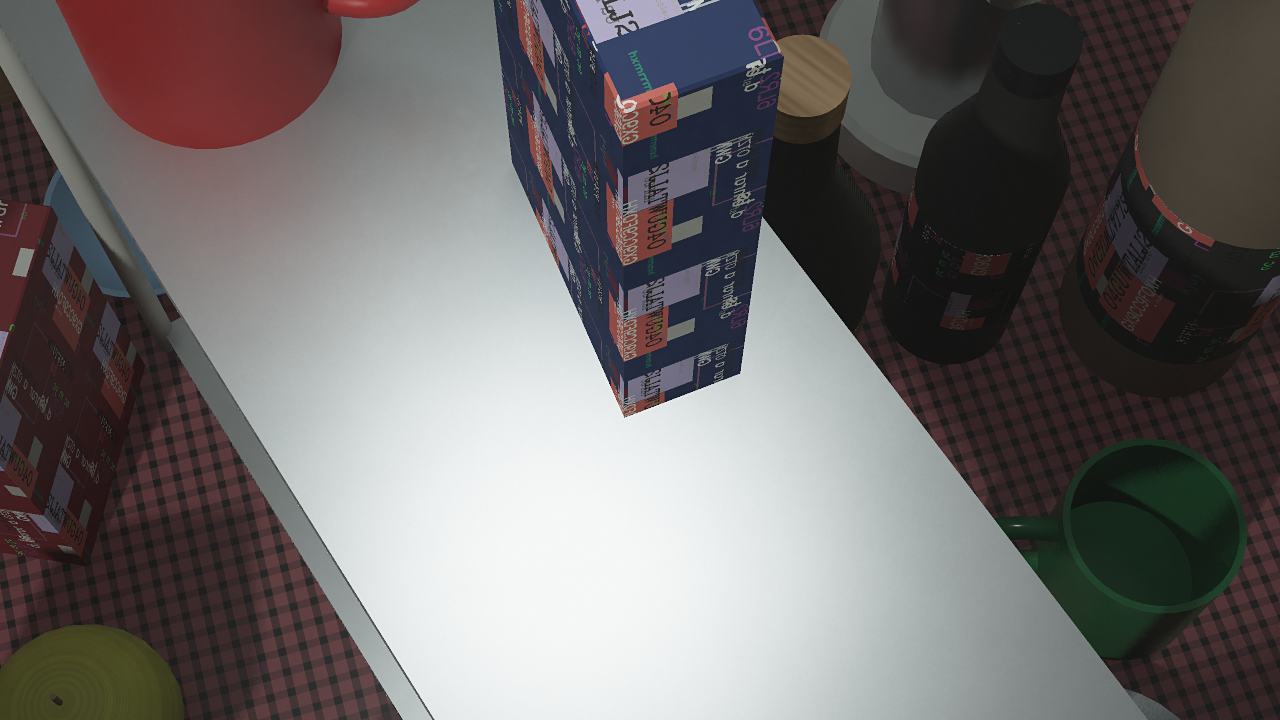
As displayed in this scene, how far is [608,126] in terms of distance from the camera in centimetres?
41.5

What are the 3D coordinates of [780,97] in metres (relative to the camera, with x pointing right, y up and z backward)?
(0.044, 0.082, -0.610)

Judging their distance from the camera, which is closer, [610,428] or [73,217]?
[610,428]

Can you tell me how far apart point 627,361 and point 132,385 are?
43.3 cm

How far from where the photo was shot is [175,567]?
2.827 feet

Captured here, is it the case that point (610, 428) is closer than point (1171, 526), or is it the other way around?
point (610, 428)

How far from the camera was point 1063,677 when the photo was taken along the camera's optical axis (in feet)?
1.72

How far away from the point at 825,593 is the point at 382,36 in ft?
0.72

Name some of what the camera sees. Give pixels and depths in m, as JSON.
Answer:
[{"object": "mug", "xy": [1137, 544], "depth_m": 0.864}, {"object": "box", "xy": [646, 173], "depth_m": 0.423}]

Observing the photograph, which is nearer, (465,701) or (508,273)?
(465,701)

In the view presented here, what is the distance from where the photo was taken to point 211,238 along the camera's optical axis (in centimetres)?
57.5

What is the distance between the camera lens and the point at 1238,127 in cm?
68.9

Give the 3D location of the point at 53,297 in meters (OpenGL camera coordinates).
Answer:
(-0.231, 0.025, -0.769)

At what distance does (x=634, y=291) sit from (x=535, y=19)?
0.07 meters

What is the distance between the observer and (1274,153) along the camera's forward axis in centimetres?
69.0

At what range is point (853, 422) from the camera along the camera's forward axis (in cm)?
55.3

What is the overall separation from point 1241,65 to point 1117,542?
26.1 centimetres

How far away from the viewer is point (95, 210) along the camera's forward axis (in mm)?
772
